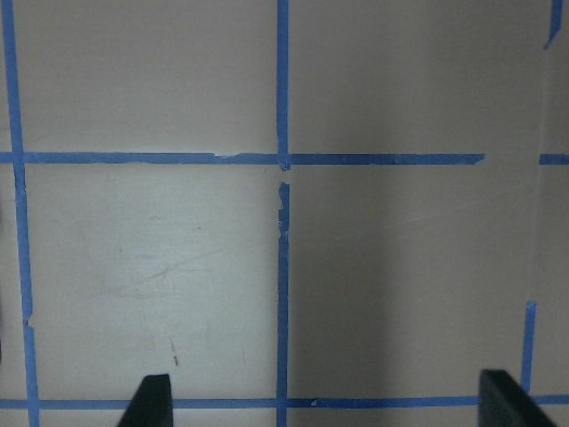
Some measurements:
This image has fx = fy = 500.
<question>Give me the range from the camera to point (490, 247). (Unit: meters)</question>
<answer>I'd estimate 0.481 m.</answer>
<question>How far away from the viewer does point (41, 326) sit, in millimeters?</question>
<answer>I'd estimate 483 mm.</answer>
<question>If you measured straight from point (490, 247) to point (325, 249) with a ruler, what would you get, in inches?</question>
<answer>approx 6.2 in</answer>
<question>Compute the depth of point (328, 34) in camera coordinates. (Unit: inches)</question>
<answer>Roughly 17.5 in.</answer>
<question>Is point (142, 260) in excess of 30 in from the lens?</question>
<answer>no</answer>
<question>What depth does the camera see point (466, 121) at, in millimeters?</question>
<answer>461 mm from the camera.</answer>
